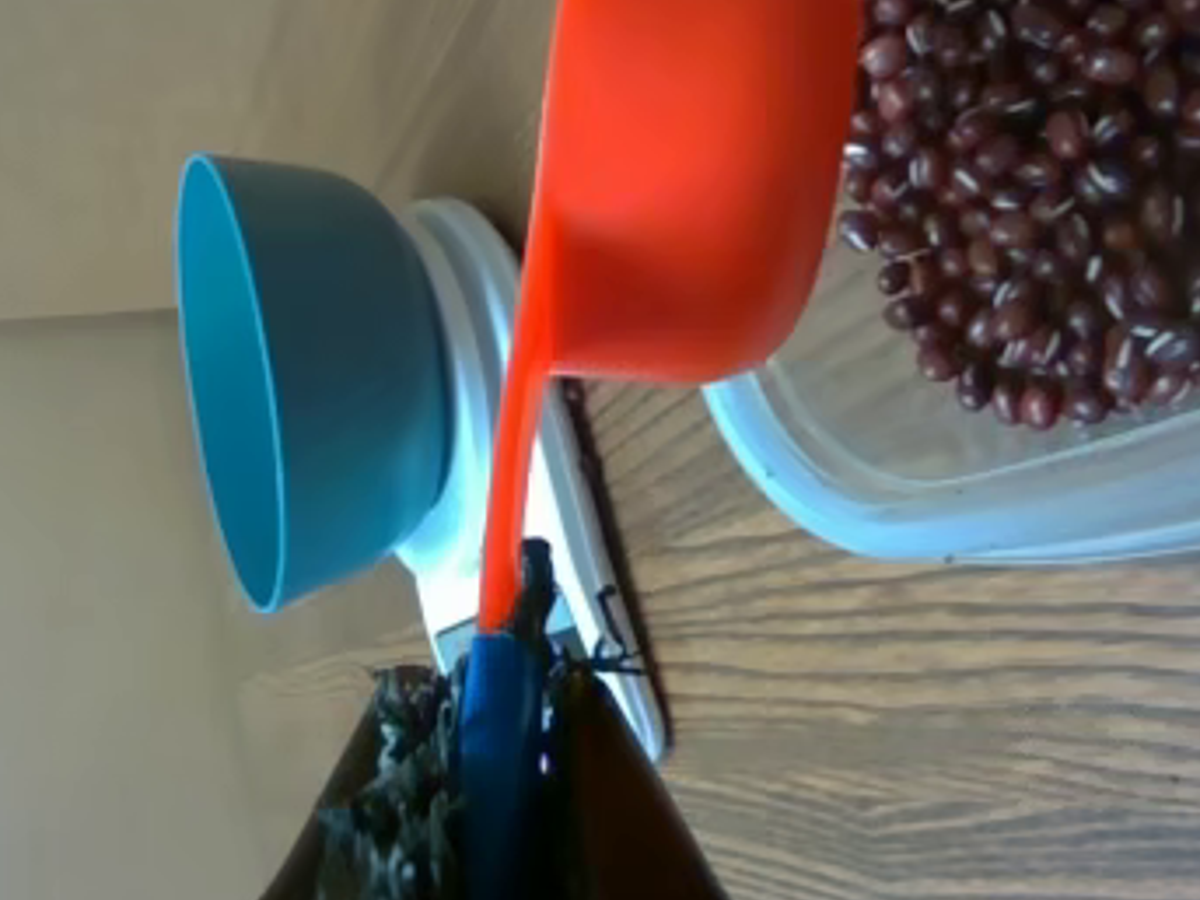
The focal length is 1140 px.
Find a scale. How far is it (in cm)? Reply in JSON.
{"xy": [467, 260], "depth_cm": 39.8}
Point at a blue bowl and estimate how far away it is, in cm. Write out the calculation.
Position in the image: (306, 295)
Endpoints: (282, 166), (350, 574)
Apparent size = √((350 - 282)² + (574 - 166)²) = 414 px
Real size ≈ 13.8 cm
Distance = focal length × real size / apparent size = 1140 × 13.8 / 414 = 38.0 cm
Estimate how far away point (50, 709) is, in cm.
107.1
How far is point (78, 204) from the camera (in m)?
0.898
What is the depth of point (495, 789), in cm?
7.0
